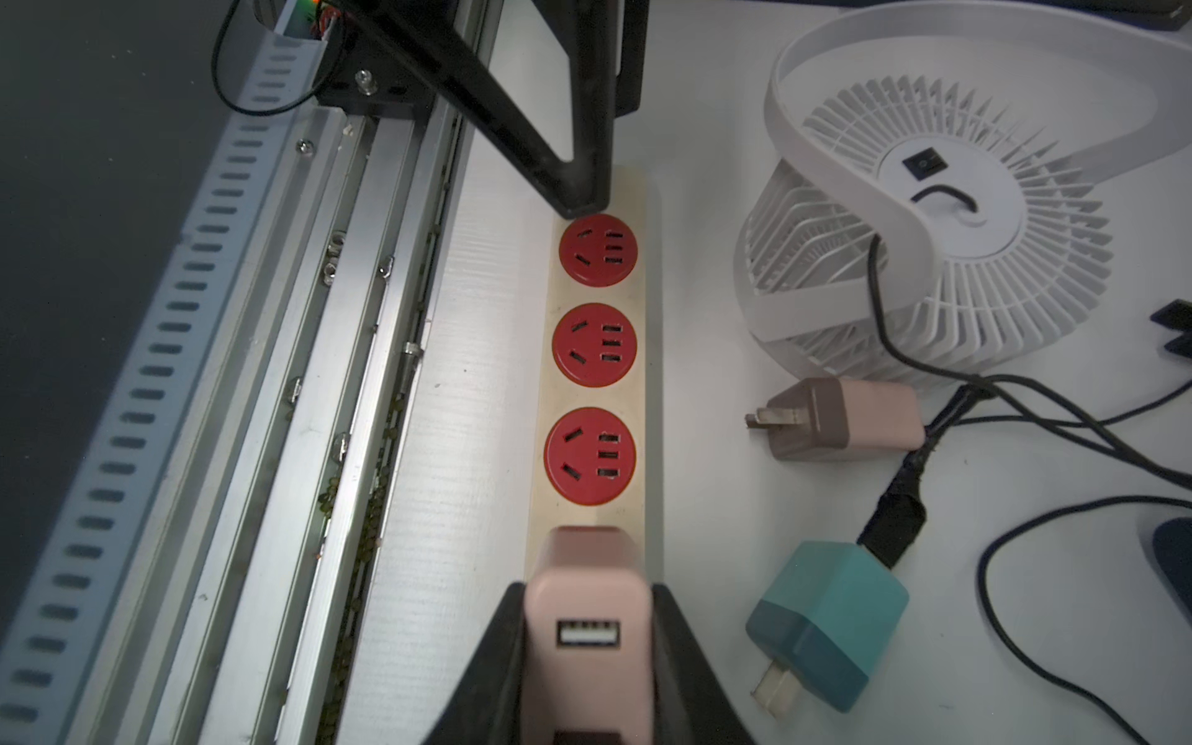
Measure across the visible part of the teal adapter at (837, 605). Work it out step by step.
Real size ≈ 4.7 cm
Endpoints: (794, 669), (873, 555)
Size in the image = √((873 - 794)² + (669 - 555)²) = 139 px
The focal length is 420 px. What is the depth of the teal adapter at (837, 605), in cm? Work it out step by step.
Depth = focal length × real size / size in the image = 420 × 4.7 / 139 = 14.2 cm
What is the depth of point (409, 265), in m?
0.23
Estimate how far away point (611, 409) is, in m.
0.17
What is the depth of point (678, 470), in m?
0.20
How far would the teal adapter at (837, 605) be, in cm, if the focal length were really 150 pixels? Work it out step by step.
Depth = focal length × real size / size in the image = 150 × 4.7 / 139 = 5.1 cm
